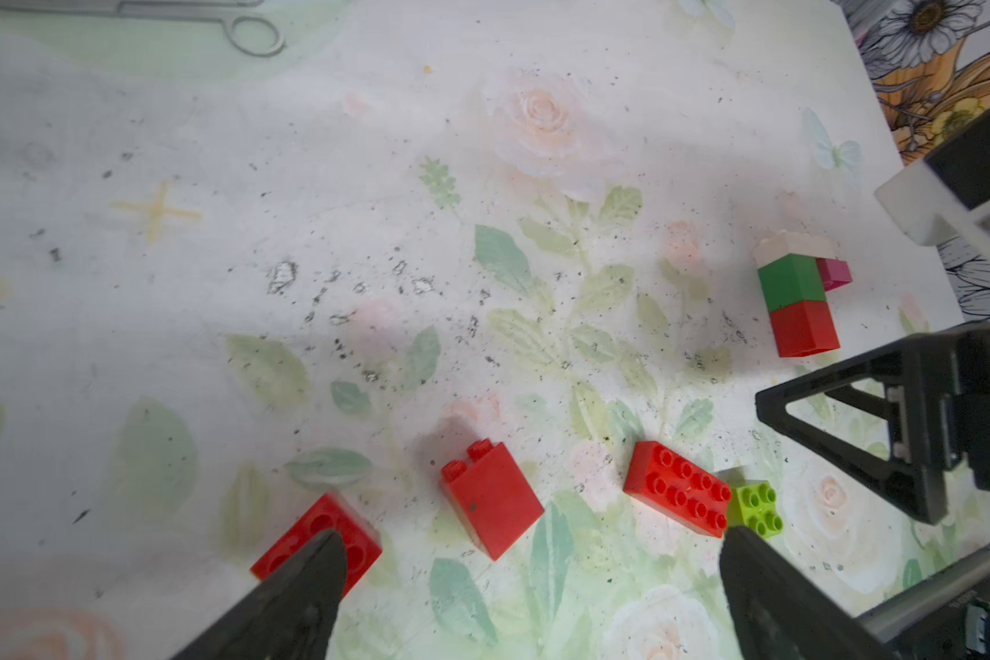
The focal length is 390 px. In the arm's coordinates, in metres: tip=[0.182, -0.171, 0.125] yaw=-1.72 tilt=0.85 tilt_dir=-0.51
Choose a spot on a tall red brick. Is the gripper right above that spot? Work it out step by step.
Tall red brick: at (490, 507)
Where the gripper would land: (465, 514)
Gap right in the picture ≈ 0.012 m
Gap up in the picture ≈ 0.002 m
Picture right, in the arm's axes = (cos(yaw), sin(yaw)) = (cos(-1.72), sin(-1.72)) = (-0.149, -0.989)
Picture up, in the arm's axes = (-sin(yaw), cos(yaw)) = (0.989, -0.149)
Move = gap right * picture right + gap up * picture up = 0.012 * (-0.149, -0.989) + 0.002 * (0.989, -0.149) = (0.000, -0.012) m
New position = tip + move = (0.182, -0.171) + (0.000, -0.012) = (0.182, -0.183) m
Distance to move = sqrt(0.000^2 + (-0.012)^2) = 0.012 m
Lined up (within 0.02 m)? 0.012 < 0.02, so yes
